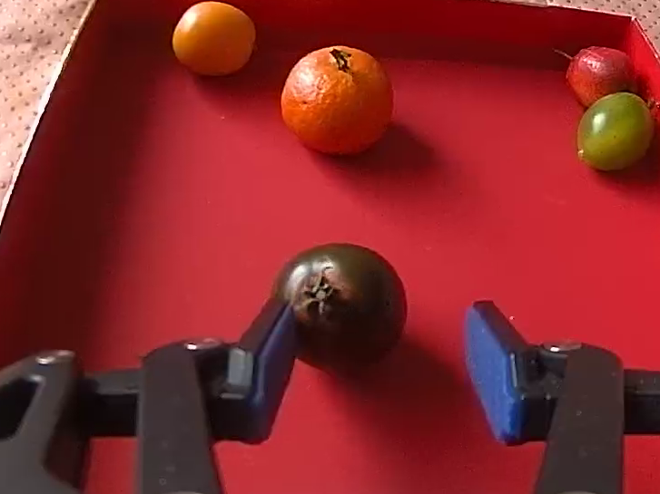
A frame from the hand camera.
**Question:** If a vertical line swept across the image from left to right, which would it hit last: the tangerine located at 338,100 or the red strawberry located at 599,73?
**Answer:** The red strawberry

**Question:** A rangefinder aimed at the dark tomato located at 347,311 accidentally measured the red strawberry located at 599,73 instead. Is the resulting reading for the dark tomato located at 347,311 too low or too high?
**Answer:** Too high

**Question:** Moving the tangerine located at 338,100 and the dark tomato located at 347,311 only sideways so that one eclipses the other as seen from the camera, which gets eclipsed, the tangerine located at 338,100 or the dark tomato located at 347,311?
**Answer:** The tangerine

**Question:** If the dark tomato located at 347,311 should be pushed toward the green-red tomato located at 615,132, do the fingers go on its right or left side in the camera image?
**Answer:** Left

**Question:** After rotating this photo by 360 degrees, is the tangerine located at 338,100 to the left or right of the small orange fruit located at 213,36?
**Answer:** Right

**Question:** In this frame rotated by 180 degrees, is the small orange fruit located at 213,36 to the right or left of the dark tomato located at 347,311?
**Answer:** Right

